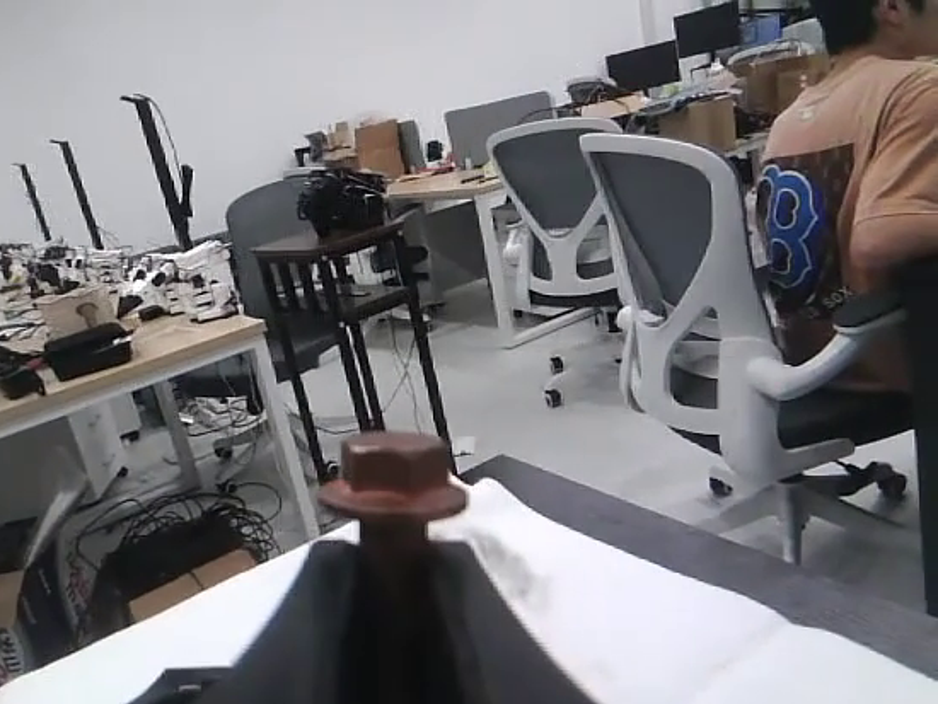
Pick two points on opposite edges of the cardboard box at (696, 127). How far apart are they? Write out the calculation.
Actual span ≈ 27.8 cm
Endpoints: (661, 131), (734, 123)
Apparent span = √((734 − 661)² + (131 − 123)²) = 73 px
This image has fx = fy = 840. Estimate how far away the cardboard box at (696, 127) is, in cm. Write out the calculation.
Distance = focal length × actual span / apparent span = 840 × 27.8 / 73 = 319.9 cm
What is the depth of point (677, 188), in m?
1.476
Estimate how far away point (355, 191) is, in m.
2.273
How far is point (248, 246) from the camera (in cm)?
292.2
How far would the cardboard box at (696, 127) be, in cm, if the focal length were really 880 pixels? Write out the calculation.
Distance = focal length × actual span / apparent span = 880 × 27.8 / 73 = 335.1 cm
